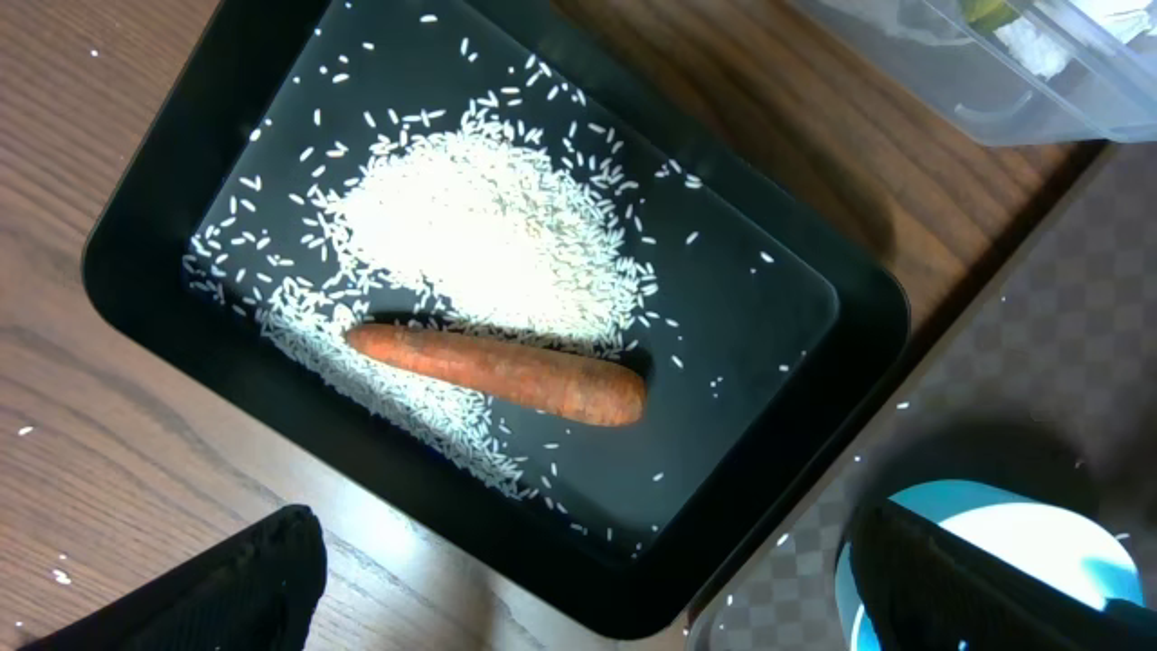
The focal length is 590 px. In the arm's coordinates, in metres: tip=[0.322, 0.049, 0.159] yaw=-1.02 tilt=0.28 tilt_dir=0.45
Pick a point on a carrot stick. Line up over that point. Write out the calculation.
Carrot stick: pixel (584, 389)
Spot straight below the gripper: (570, 336)
Offset right in the image ~ 0.007 m
Offset up in the image ~ -0.018 m
Image right, in the arm's axes = (cos(yaw), sin(yaw)) = (cos(-1.02), sin(-1.02)) = (0.523, -0.852)
Image up, in the arm's axes = (-sin(yaw), cos(yaw)) = (0.852, 0.523)
Move = offset right * image right + offset up * image up = 0.007 * (0.523, -0.852) + (-0.018) * (0.852, 0.523) = (-0.012, -0.015) m
Goal = tip + move = (0.322, 0.049) + (-0.012, -0.015) = (0.310, 0.034) m
Distance to move = sqrt((-0.012)**2 + (-0.015)**2) = 0.019 m
Lined up to begin with (within 0.02 m)? 0.019 < 0.02, so yes
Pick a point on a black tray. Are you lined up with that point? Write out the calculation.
Black tray: pixel (736, 445)
Spot straight below the gripper: (570, 336)
Offset right in the image ~ 0.077 m
Offset up in the image ~ -0.051 m
Image right, in the arm's axes = (cos(yaw), sin(yaw)) = (cos(-1.02), sin(-1.02)) = (0.523, -0.852)
Image up, in the arm's axes = (-sin(yaw), cos(yaw)) = (0.852, 0.523)
Move = offset right * image right + offset up * image up = 0.077 * (0.523, -0.852) + (-0.051) * (0.852, 0.523) = (-0.003, -0.092) m
Goal = tip + move = (0.322, 0.049) + (-0.003, -0.092) = (0.319, -0.043) m
Distance to move = sqrt((-0.003)**2 + (-0.092)**2) = 0.092 m
Lined up (within 0.02 m)? 0.092 >= 0.02, so no
